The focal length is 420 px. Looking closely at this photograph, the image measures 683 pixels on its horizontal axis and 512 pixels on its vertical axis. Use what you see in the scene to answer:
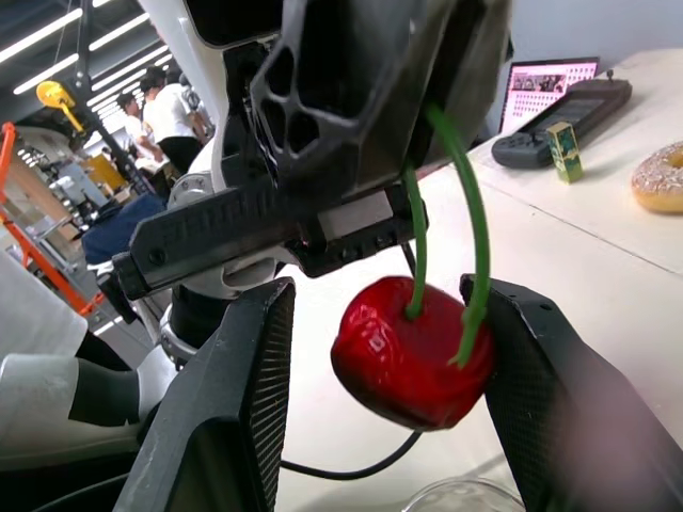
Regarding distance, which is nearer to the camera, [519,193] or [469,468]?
[469,468]

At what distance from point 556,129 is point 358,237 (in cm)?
45.9

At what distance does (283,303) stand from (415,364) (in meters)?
0.030

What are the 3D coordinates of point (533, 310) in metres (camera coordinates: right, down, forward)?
(0.033, 0.009, 0.073)

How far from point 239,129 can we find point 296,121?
6.1cm

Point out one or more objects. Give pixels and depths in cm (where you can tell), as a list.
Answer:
- hanging cherry [411,364]: 7.0 cm
- stem [481,246]

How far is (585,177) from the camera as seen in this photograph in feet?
1.604

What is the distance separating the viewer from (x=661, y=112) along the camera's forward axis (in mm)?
515

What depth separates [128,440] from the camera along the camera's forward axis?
0.272m

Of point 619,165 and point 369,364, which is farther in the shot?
point 619,165

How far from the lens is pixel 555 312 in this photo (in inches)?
2.88

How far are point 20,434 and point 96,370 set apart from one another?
0.053 metres

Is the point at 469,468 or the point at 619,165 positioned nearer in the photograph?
the point at 469,468

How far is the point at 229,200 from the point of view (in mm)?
105

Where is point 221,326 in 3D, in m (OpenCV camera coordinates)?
(-0.021, 0.012, 0.071)

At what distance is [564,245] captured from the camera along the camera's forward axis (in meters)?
0.417

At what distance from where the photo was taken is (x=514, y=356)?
0.072 metres

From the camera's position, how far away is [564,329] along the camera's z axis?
0.227 ft
